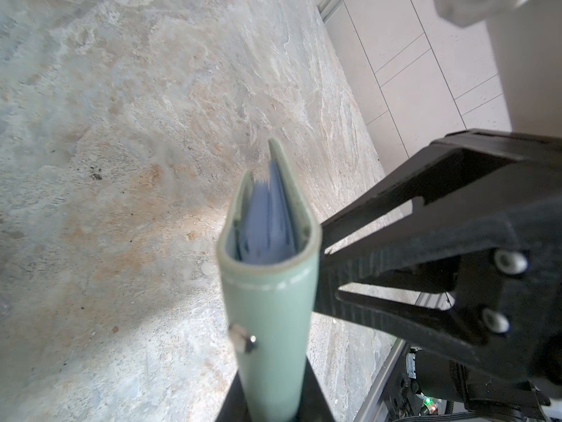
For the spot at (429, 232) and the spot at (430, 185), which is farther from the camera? The spot at (430, 185).
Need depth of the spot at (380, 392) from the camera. 32cm.
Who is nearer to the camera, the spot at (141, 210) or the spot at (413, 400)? The spot at (141, 210).
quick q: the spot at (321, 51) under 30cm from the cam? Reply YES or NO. NO.
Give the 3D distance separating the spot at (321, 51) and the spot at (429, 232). 62cm.
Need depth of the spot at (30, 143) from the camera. 16cm.
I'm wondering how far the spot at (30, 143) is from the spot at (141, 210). 8cm.
